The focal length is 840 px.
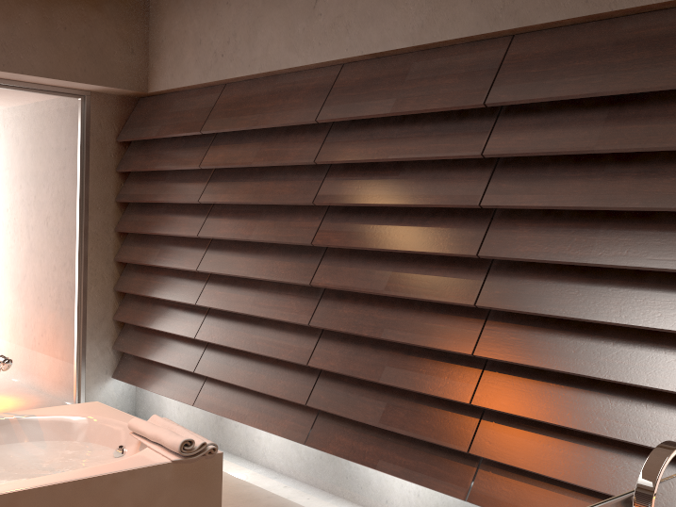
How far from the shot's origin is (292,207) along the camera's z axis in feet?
13.6

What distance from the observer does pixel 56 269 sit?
5.16 m

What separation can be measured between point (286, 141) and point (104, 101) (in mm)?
1708

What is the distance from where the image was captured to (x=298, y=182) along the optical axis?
4.05m

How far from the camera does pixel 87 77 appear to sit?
493 centimetres

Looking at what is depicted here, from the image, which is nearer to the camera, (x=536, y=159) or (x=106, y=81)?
(x=536, y=159)

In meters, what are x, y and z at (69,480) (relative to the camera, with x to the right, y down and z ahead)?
(-0.76, 0.64, 2.36)

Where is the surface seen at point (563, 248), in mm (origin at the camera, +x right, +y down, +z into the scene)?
(786, -18, 2899)

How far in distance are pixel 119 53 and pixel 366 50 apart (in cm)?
197

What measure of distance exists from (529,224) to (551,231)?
0.11 meters

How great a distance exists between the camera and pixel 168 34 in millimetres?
5008

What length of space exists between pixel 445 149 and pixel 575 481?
52.6 inches

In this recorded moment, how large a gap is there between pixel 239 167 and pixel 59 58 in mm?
1276

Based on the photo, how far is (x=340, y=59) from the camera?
3878 millimetres

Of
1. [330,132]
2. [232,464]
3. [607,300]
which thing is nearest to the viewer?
[607,300]

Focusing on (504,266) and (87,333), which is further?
(87,333)

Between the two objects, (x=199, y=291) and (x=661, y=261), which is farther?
(x=199, y=291)

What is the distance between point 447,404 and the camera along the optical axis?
3.37m

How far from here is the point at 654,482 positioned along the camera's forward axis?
1102mm

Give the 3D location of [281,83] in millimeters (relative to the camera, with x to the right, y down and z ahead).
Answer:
(-286, -863, 4271)

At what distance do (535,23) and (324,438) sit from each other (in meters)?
2.03

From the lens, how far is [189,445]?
2588 mm

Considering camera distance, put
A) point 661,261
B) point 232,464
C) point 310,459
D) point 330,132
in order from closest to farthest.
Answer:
point 661,261 → point 330,132 → point 310,459 → point 232,464
